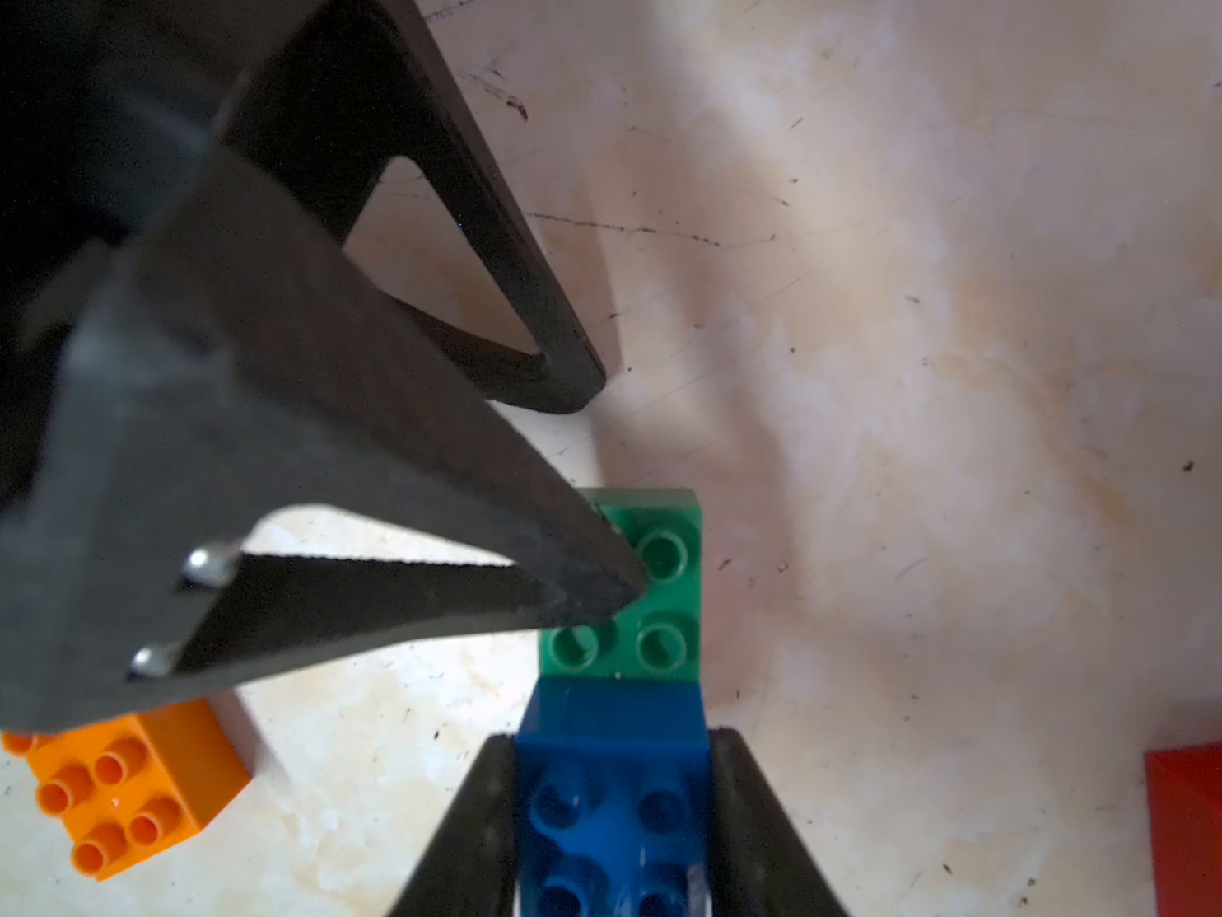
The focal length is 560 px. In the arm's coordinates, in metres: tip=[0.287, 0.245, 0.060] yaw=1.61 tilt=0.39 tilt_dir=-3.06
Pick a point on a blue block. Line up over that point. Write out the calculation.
Blue block: at (609, 803)
Where the gripper would land: (606, 785)
Error right in the picture: about 0.000 m
Error up in the picture: about 0.003 m
Picture right, in the arm's axes = (cos(yaw), sin(yaw)) = (cos(1.61), sin(1.61)) = (-0.039, 0.999)
Picture up, in the arm's axes = (-sin(yaw), cos(yaw)) = (-0.999, -0.039)
Move = error right * picture right + error up * picture up = 0.000 * (-0.039, 0.999) + 0.003 * (-0.999, -0.039) = (-0.003, 0.000) m
New position = tip + move = (0.287, 0.245) + (-0.003, 0.000) = (0.284, 0.245) m
Length of the move = sqrt((-0.003)^2 + 0.000^2) = 0.003 m
Lined up before the move (within 0.02 m)? 0.003 < 0.02, so yes
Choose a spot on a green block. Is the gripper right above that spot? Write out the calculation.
Green block: at (660, 581)
Where the gripper would land: (606, 785)
Error right in the picture: about 0.009 m
Error up in the picture: about 0.031 m
Picture right, in the arm's axes = (cos(yaw), sin(yaw)) = (cos(1.61), sin(1.61)) = (-0.039, 0.999)
Picture up, in the arm's axes = (-sin(yaw), cos(yaw)) = (-0.999, -0.039)
Move = error right * picture right + error up * picture up = 0.009 * (-0.039, 0.999) + 0.031 * (-0.999, -0.039) = (-0.031, 0.008) m
New position = tip + move = (0.287, 0.245) + (-0.031, 0.008) = (0.256, 0.253) m
Length of the move = sqrt((-0.031)^2 + 0.008^2) = 0.032 m
Lined up (within 0.02 m)? 0.032 >= 0.02, so no
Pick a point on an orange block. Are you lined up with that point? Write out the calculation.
Orange block: at (125, 795)
Where the gripper would land: (606, 785)
Error right in the picture: about -0.121 m
Error up in the picture: about -0.030 m
Picture right, in the arm's axes = (cos(yaw), sin(yaw)) = (cos(1.61), sin(1.61)) = (-0.039, 0.999)
Picture up, in the arm's axes = (-sin(yaw), cos(yaw)) = (-0.999, -0.039)
Move = error right * picture right + error up * picture up = -0.121 * (-0.039, 0.999) + (-0.030) * (-0.999, -0.039) = (0.035, -0.120) m
New position = tip + move = (0.287, 0.245) + (0.035, -0.120) = (0.322, 0.125) m
Length of the move = sqrt(0.035^2 + (-0.120)^2) = 0.125 m
Lined up (within 0.02 m)? 0.125 >= 0.02, so no
